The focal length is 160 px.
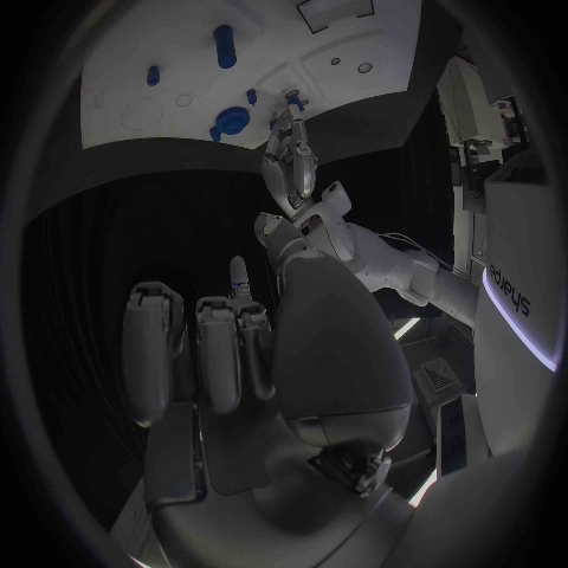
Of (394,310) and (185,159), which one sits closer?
(185,159)

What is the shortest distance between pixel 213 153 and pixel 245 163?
0.168 metres

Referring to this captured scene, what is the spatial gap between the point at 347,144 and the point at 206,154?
0.474 meters

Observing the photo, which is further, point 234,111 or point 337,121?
point 337,121

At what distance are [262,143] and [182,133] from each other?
0.220m

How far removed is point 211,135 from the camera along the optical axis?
236 millimetres

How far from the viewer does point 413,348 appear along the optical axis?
2.285m

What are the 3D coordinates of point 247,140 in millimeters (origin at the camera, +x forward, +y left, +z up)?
(325, 80, 282)

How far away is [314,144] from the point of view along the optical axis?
44.5 cm

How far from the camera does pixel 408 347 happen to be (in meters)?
2.353

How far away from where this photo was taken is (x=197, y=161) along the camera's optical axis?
339 mm

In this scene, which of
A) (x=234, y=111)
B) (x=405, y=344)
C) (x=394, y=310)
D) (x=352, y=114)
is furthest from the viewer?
(x=405, y=344)

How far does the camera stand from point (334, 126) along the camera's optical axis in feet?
1.079

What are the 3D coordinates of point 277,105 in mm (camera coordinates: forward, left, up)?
(223, 5, 262)

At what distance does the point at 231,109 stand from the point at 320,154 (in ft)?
1.494

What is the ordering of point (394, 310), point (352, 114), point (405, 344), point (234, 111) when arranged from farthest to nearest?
point (405, 344) → point (394, 310) → point (352, 114) → point (234, 111)

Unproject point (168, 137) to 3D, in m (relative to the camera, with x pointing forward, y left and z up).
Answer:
(0.199, 0.204, 0.213)

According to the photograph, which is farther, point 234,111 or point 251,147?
point 251,147

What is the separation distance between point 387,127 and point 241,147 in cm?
42.7

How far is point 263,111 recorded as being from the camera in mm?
231

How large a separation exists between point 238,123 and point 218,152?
150 mm

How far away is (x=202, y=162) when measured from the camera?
361 mm

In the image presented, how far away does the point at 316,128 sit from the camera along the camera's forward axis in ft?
1.103
